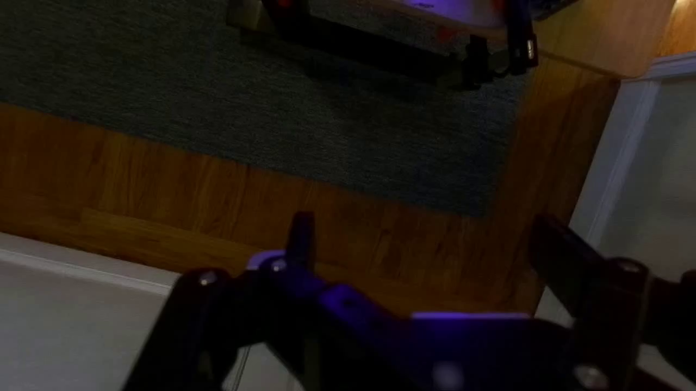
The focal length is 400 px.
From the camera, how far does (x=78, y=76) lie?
111.6cm

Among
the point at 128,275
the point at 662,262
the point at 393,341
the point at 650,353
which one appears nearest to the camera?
the point at 393,341

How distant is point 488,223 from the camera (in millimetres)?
1292

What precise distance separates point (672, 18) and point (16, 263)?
199.4 centimetres

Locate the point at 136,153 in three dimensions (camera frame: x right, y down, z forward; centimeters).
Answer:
(-62.7, -12.8, 117.2)

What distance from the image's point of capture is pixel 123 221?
1.209m

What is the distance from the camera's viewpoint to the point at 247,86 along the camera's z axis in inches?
45.25

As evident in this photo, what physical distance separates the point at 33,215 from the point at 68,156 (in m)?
0.213

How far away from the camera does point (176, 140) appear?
1170 millimetres

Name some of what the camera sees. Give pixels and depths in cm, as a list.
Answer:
- grey rug [326, 125]: 118.6 cm
- wooden floor [179, 184]: 120.0 cm

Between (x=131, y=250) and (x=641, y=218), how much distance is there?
4.889 ft

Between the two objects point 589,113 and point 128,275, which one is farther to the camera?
point 589,113

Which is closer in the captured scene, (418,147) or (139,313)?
(139,313)

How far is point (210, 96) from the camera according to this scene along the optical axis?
45.22 inches

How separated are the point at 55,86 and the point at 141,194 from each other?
37.1cm

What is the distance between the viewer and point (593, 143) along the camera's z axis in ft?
4.147

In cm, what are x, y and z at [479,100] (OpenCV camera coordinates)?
(38.8, -29.2, 120.4)

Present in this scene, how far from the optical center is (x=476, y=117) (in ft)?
3.981
